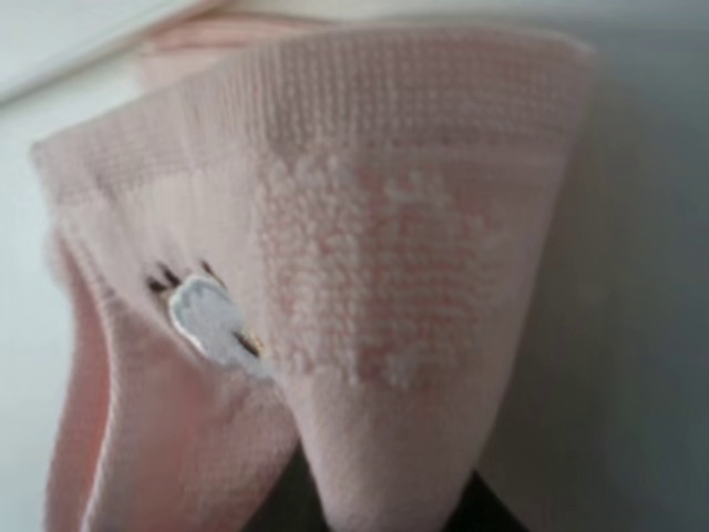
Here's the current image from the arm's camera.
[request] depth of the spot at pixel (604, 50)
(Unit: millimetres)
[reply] 104 mm
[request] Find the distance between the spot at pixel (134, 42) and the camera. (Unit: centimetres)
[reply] 17.5 cm
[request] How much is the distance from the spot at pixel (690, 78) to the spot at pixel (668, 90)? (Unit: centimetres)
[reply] 0.3 cm
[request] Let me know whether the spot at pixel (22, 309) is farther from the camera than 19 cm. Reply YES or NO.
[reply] YES
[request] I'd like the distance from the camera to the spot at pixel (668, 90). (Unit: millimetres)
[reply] 99 mm
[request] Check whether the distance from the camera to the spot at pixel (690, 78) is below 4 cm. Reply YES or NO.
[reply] NO
